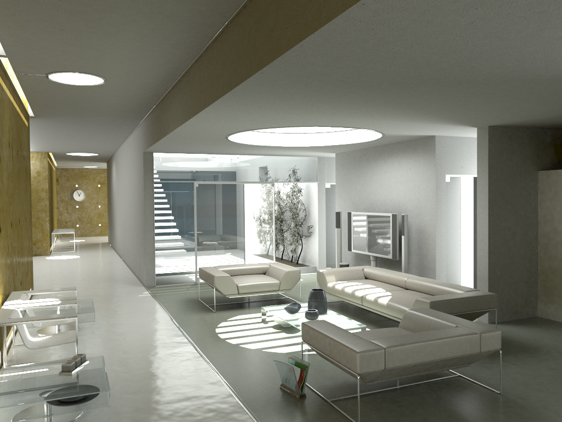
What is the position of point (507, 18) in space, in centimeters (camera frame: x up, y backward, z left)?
(103, -261, -122)

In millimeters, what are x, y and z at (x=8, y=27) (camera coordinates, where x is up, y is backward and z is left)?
(1639, -4345, 2432)

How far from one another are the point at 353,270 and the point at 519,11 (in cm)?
584

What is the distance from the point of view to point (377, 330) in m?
4.84

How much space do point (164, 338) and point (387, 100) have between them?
3915mm

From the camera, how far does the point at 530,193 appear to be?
6.94 metres

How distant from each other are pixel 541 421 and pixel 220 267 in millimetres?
5521

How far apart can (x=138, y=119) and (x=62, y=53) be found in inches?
170

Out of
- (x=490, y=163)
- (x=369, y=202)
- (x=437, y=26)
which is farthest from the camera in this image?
(x=369, y=202)

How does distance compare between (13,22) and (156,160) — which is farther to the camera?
(156,160)

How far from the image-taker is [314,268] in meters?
11.4

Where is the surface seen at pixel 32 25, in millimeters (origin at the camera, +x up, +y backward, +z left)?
(1640, -4298, 2198)

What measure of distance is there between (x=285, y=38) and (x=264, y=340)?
3910mm

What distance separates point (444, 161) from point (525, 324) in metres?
2.65

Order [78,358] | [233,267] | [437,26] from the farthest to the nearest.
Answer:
[233,267] > [78,358] > [437,26]

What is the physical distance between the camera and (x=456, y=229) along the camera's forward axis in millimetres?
7984

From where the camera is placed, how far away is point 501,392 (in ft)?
14.3

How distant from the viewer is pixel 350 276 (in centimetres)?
790

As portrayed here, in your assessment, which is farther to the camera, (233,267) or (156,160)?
(156,160)

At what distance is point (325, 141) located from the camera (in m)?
8.80

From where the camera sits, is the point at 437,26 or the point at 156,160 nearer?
the point at 437,26

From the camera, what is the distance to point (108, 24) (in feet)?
14.1

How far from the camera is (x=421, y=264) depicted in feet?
26.0
